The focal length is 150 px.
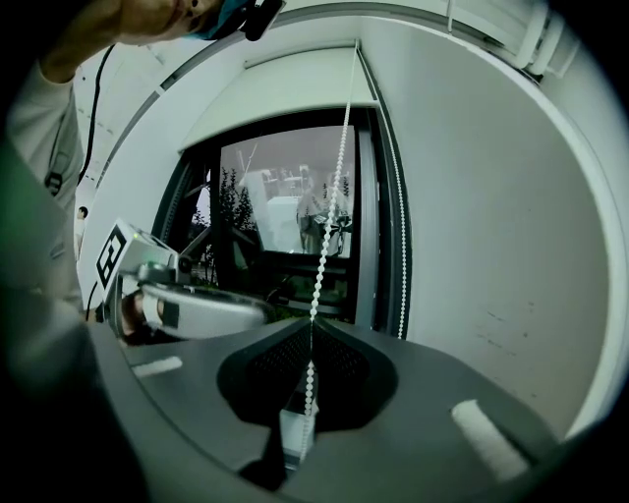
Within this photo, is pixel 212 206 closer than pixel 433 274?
No

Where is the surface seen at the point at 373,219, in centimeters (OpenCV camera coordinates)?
(11.3, -5.7, 27.5)

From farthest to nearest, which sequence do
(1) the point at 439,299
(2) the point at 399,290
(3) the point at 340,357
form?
1. (2) the point at 399,290
2. (1) the point at 439,299
3. (3) the point at 340,357

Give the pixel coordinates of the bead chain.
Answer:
[328,227]

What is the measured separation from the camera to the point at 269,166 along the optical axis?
554 mm

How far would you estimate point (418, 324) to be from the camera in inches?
6.58

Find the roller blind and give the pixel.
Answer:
(285, 93)

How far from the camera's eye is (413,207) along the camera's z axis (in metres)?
0.214

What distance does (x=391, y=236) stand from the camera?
0.227 metres

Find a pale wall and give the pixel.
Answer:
(492,227)

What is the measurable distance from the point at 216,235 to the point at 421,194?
777mm

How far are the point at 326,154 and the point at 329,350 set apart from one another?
23.38 inches

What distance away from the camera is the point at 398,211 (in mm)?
230

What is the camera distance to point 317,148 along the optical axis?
49.8 centimetres

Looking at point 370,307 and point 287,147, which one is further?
point 287,147

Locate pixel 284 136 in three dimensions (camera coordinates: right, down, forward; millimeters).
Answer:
(-122, -444, 495)

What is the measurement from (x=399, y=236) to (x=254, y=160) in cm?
62.9

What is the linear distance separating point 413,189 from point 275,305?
2.099ft

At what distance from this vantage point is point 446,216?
129mm

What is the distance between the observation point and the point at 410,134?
0.636 feet
